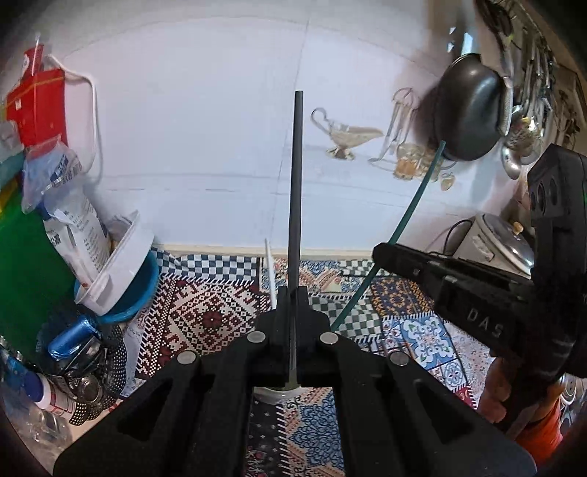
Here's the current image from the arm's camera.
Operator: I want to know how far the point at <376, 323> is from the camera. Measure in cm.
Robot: 40.6 centimetres
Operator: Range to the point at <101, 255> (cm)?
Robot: 23.4 centimetres
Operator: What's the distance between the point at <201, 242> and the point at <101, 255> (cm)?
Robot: 21.7 centimetres
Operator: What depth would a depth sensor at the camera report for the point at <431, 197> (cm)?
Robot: 44.8 centimetres
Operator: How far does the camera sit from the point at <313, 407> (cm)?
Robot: 26.6 centimetres
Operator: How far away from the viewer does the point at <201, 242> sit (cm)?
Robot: 43.2 centimetres
